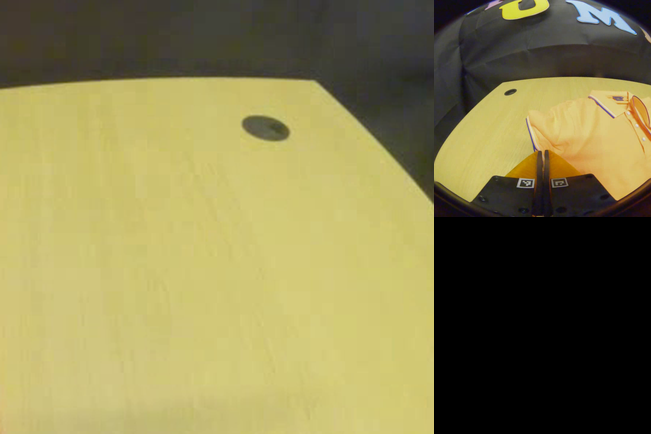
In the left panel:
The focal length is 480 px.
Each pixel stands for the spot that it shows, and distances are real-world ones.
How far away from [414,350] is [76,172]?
331 millimetres

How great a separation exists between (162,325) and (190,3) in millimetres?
468

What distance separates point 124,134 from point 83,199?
5.01 inches

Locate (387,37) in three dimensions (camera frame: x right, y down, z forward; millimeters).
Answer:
(263, -297, 607)

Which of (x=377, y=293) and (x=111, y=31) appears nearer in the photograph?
(x=377, y=293)

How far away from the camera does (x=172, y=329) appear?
0.290 m

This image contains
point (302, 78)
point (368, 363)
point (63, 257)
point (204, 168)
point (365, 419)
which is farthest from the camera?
point (302, 78)

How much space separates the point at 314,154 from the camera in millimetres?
493

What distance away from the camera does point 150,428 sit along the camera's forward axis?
0.761 feet

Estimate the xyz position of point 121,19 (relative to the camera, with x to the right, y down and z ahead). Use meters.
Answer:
(-0.104, -0.286, 0.535)

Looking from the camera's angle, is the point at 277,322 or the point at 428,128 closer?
the point at 277,322

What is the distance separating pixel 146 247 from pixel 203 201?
0.080m

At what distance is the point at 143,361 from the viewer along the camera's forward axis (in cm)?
26.7

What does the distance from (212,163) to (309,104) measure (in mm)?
229

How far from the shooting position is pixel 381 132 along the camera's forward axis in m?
0.703

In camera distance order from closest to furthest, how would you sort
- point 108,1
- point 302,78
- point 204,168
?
point 204,168
point 108,1
point 302,78

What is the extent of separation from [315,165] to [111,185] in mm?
210

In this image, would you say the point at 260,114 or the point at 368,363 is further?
the point at 260,114

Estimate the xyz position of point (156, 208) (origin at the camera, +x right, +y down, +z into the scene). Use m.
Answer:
(-0.050, -0.008, 0.386)

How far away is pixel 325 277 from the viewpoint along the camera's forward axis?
1.145 ft

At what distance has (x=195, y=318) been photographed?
30.0cm

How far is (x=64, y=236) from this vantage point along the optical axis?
34.5 cm

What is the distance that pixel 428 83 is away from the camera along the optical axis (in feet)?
2.089
